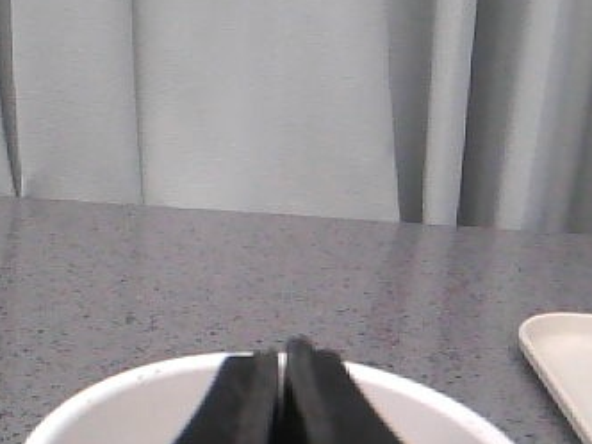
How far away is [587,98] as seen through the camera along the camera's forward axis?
25.99 inches

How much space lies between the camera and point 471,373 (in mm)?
404

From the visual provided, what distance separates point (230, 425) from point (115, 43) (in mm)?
536

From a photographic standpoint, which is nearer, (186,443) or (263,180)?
(186,443)

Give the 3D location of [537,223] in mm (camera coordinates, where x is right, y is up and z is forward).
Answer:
(183, -1, 668)

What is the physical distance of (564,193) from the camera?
2.226ft

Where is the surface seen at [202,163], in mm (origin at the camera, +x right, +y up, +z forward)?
(-68, 43, 635)

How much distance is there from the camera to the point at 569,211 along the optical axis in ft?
2.254

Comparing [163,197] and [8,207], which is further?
[163,197]

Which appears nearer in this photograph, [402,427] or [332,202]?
[402,427]

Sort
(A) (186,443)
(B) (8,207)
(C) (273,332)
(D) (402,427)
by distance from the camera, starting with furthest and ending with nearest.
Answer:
1. (B) (8,207)
2. (C) (273,332)
3. (D) (402,427)
4. (A) (186,443)

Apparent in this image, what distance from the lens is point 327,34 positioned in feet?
1.992

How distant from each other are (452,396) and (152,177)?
32.6 cm

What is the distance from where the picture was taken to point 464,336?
1.468ft

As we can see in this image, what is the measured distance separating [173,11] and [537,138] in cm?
27.7

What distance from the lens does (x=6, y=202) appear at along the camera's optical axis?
0.615 m

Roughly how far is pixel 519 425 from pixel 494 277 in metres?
0.188

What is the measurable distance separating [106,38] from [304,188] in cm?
17.5

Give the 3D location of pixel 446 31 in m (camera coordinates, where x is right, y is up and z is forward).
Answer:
(0.106, 0.134, 0.617)

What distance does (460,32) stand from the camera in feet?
2.020

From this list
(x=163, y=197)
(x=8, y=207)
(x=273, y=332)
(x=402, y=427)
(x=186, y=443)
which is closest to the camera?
(x=186, y=443)

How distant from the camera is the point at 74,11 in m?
0.586

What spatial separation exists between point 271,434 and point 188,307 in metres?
0.360
